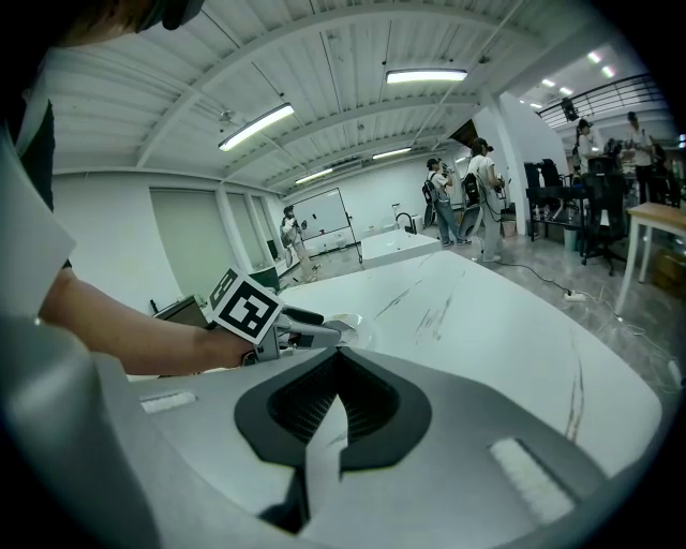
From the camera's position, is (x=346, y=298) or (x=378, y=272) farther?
(x=378, y=272)

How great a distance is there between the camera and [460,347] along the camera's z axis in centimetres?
19.1

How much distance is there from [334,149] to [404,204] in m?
2.763

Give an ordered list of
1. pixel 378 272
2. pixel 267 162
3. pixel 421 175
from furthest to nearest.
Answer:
pixel 421 175
pixel 267 162
pixel 378 272

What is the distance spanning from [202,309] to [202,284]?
493 mm

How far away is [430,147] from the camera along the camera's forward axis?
4362 millimetres

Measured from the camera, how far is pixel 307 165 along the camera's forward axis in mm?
4255

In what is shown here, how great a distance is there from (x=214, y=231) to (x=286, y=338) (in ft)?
12.856

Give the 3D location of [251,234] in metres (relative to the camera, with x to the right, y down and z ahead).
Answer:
(-2.461, -0.928, 4.045)

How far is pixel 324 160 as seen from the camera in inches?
164.12

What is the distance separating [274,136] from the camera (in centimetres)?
248.3

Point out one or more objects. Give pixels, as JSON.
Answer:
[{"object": "white marbled table", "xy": [505, 322]}]

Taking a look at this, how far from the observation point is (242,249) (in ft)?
11.403

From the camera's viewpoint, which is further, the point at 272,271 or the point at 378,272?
the point at 272,271

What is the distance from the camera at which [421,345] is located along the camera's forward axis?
22.5cm

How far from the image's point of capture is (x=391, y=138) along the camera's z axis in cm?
374.5

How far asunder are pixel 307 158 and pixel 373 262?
4.022 metres

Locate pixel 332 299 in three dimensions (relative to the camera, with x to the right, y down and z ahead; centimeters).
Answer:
(-2.7, 9.5, 48.5)
